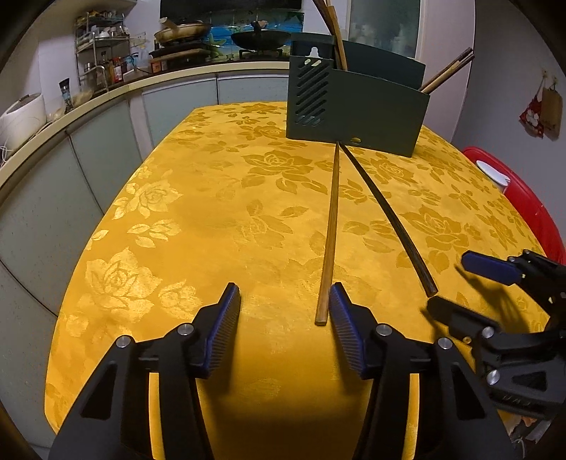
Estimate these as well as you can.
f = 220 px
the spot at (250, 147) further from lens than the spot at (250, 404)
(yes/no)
yes
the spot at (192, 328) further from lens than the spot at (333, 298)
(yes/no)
no
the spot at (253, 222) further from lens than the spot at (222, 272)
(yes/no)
yes
